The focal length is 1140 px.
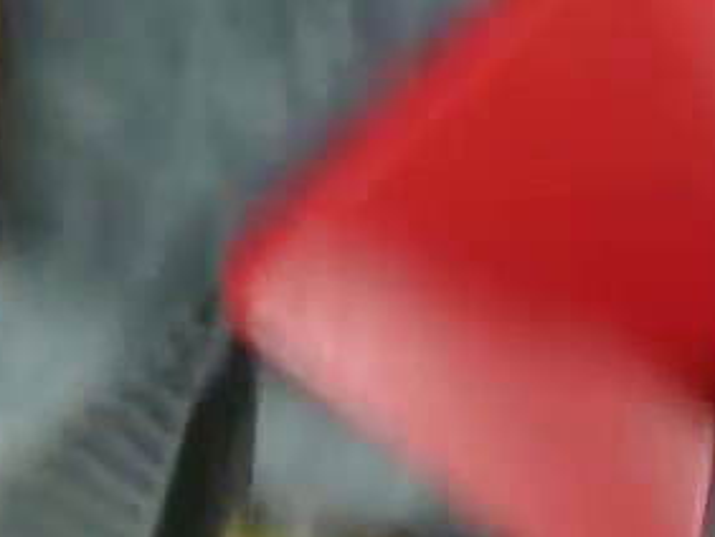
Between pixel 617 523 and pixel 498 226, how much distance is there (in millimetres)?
39

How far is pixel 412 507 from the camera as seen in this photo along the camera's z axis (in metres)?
0.13

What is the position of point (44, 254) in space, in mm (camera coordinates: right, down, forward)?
(-31, -1, 114)

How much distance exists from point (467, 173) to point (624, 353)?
26mm

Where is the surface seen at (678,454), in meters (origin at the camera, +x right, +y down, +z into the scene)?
(0.033, 0.019, 0.119)

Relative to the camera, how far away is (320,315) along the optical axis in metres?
0.11

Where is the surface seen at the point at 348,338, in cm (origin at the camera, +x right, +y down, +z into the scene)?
(-0.1, 0.6, 10.8)

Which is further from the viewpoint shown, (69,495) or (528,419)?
(528,419)

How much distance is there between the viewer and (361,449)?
0.422 ft

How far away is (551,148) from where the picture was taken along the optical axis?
10.1cm

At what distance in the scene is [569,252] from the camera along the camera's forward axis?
106mm

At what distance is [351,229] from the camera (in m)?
0.10

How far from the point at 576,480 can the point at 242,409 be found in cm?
3.5

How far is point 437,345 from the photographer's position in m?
0.11

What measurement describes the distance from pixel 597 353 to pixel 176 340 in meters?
0.04

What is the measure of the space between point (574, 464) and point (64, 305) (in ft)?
0.18

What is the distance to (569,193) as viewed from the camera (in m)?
0.10

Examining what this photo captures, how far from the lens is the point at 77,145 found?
0.355ft

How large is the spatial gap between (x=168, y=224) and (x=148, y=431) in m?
0.02
